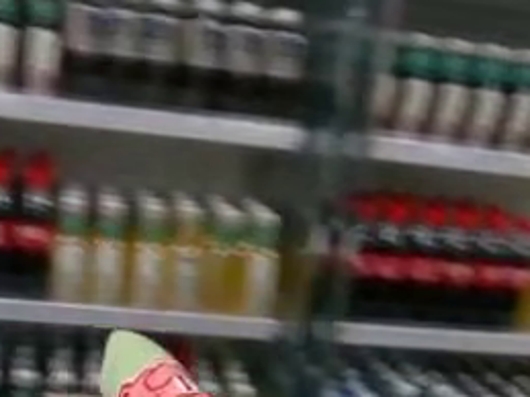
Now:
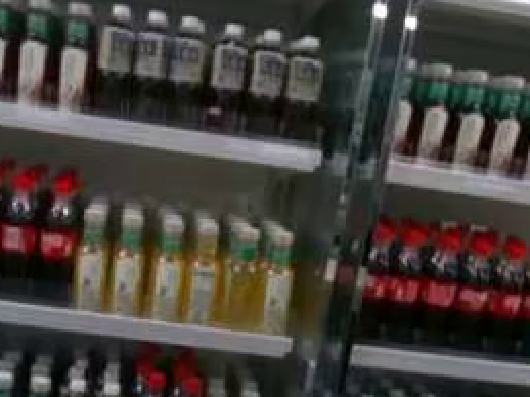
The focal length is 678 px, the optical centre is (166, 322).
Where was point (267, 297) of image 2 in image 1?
[252, 280]
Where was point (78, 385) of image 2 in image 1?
[61, 377]
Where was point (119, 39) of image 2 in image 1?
[88, 18]
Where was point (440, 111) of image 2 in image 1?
[416, 82]
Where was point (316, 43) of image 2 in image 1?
[294, 16]
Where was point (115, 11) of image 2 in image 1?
out of view
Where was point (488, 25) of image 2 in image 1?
out of view
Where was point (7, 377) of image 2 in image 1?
out of view
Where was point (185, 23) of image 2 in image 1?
out of view
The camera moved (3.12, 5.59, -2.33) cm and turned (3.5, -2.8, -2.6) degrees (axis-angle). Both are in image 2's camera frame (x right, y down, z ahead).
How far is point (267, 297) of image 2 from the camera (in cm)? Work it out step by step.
Same point in image 1: (252, 280)
Lens distortion: small
With the camera's turn undone = (252, 280) rotated by (-3.5, 2.8, 2.6) degrees = (287, 326)
Shift in y = 326 - 297 = 29 px
Pixels from centre = 326 - 322 = 4 px
Depth = (focal length · move down - pixels from centre · move ahead) / shift = (678 · 5.59 - 4 · (-2.33)) / 29 = (3790.02 - (-9.32)) / 29 = 3799.34 / 29 = 131.0 cm
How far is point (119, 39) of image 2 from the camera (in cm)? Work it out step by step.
Same point in image 1: (88, 18)
Lens distortion: small
With the camera's turn undone = (88, 18) rotated by (-3.5, 2.8, 2.6) degrees = (135, 65)
Shift in y = 65 - 39 = 26 px
Pixels from centre = 65 - 322 = -257 px
Depth = (focal length · move down - pixels from centre · move ahead) / shift = (678 · 5.59 - (-257) · (-2.33)) / 26 = (3790.02 - 598.81) / 26 = 3191.21 / 26 = 122.7 cm
